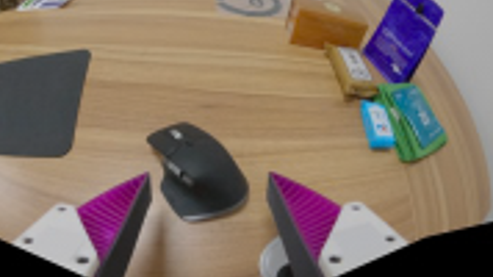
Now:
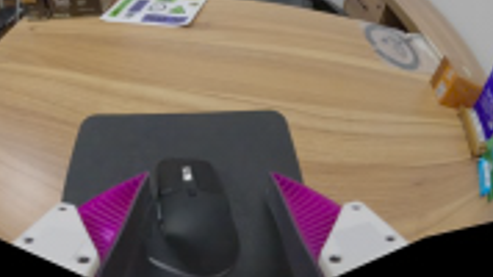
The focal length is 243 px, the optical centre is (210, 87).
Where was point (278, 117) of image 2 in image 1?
[86, 54]
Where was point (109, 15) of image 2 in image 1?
[23, 6]
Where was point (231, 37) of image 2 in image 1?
[88, 8]
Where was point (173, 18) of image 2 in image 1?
[60, 1]
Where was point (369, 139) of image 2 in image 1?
[158, 66]
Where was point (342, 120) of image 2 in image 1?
[138, 53]
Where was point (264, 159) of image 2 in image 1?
[65, 78]
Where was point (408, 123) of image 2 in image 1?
[221, 56]
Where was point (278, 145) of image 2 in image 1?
[77, 70]
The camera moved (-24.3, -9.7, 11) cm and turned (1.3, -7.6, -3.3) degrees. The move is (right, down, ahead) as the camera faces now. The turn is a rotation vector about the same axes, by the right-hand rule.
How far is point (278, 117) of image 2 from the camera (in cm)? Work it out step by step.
Match in image 1: (86, 54)
Lens distortion: too large to triangulate
Depth ≈ 29.4 cm
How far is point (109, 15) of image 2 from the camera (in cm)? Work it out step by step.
Match in image 1: (23, 6)
Lens distortion: too large to triangulate
Depth ≈ 47.3 cm
